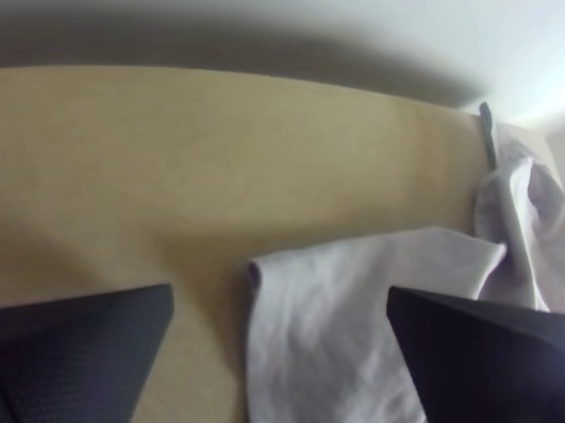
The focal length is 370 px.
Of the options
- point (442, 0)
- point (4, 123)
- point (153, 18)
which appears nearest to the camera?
point (4, 123)

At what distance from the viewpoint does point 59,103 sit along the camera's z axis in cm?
11.8

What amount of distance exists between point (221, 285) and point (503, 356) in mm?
105

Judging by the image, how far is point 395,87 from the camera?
0.531 meters

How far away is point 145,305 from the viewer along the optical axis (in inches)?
3.51

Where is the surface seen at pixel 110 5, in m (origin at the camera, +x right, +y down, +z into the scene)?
(-0.129, -0.153, 0.221)

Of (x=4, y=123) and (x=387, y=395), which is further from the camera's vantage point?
(x=387, y=395)

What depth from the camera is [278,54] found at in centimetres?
36.4

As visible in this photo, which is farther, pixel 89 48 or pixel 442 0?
pixel 442 0

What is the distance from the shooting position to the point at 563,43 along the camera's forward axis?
44.9 cm

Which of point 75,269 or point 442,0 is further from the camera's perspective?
point 442,0

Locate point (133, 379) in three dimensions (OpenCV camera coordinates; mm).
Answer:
(-38, 43, 81)

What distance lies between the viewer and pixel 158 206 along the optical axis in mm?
133

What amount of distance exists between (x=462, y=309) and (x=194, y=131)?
0.124m

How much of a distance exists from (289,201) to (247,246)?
0.107 ft

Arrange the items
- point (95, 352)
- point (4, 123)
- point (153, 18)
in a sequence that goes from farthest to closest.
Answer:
point (153, 18), point (4, 123), point (95, 352)

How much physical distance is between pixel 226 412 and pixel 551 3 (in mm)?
555

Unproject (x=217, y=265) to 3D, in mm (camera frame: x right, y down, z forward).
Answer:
(-25, 21, 141)

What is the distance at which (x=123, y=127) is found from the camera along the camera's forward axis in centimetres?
13.2

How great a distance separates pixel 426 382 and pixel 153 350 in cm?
7.4

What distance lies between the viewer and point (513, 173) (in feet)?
0.888

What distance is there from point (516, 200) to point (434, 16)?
228 mm

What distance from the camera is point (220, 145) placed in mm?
157
